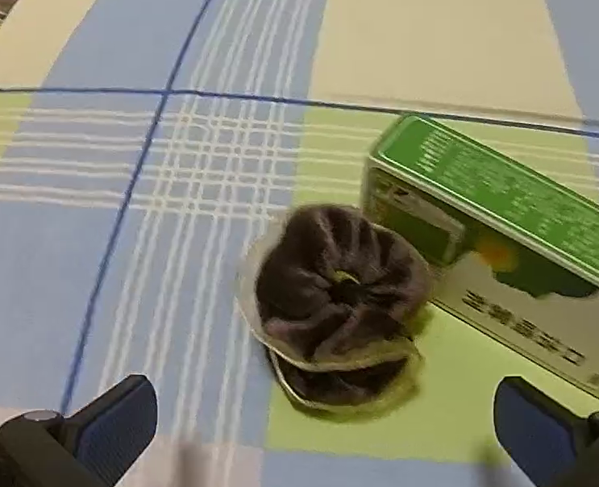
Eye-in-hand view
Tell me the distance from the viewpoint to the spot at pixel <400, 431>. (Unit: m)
0.195
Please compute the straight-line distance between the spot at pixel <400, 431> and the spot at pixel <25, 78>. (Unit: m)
0.268
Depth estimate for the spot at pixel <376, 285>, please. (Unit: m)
0.191
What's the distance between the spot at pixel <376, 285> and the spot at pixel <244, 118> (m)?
0.130
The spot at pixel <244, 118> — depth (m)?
0.285
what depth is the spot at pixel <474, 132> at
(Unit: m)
0.283
